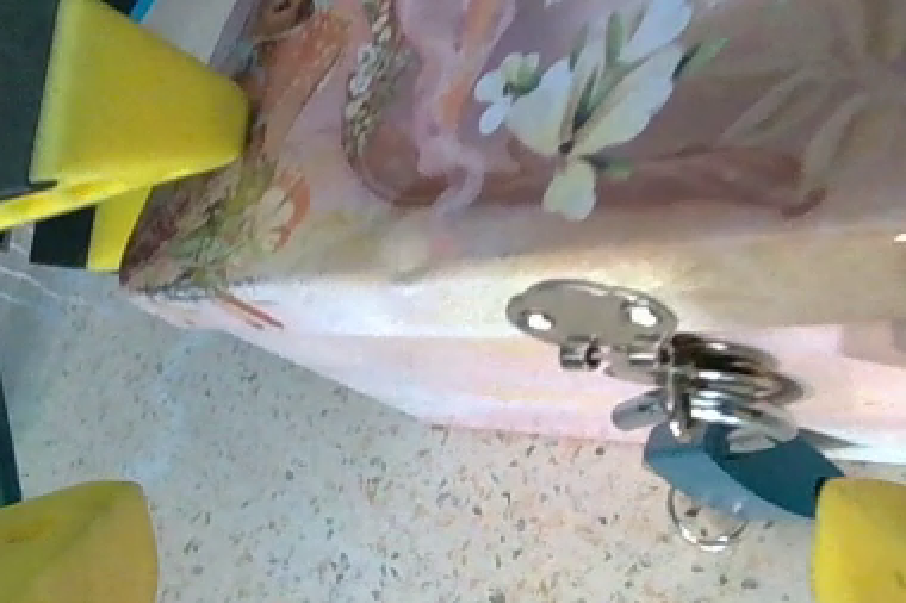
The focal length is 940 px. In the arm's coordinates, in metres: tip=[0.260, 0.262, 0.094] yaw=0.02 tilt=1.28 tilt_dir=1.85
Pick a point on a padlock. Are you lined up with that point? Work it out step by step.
Padlock: at (742, 470)
Spot straight below the gripper: (489, 531)
Offset right in the picture ≈ 0.001 m
Offset up in the picture ≈ 0.024 m
Picture right, in the arm's axes = (cos(yaw), sin(yaw)) = (cos(0.02), sin(0.02)) = (1.000, 0.020)
Picture up, in the arm's axes = (-sin(yaw), cos(yaw)) = (-0.020, 1.000)
Move = offset right × picture right + offset up × picture up = 0.001 × (1.000, 0.020) + 0.024 × (-0.020, 1.000) = (0.001, 0.024) m
New position = tip + move = (0.260, 0.262) + (0.001, 0.024) = (0.261, 0.286) m
Length of the move = √(0.001² + 0.024²) = 0.024 m
Lined up (within 0.02 m)? 0.024 ≥ 0.02, so no
